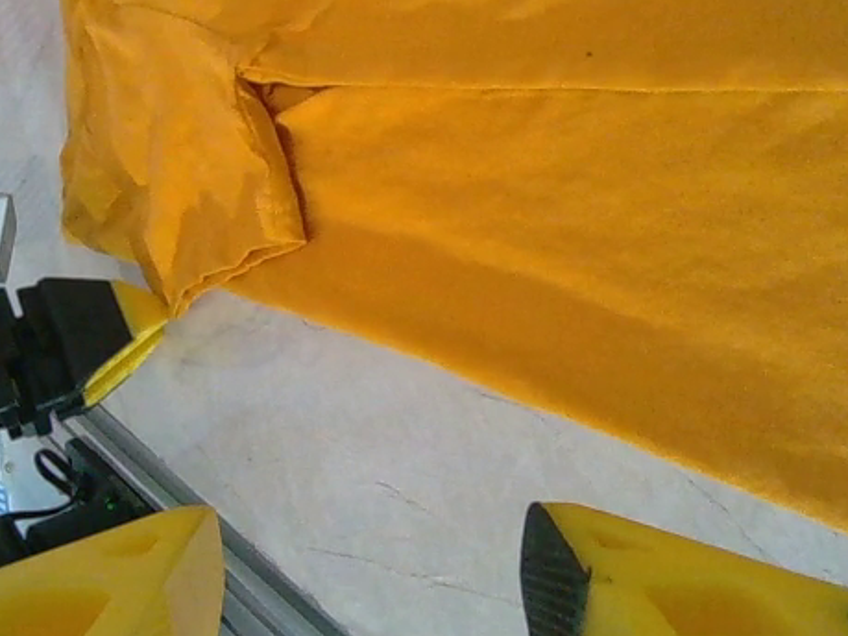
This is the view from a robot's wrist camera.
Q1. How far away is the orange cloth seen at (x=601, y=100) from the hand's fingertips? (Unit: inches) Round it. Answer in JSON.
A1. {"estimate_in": 6}

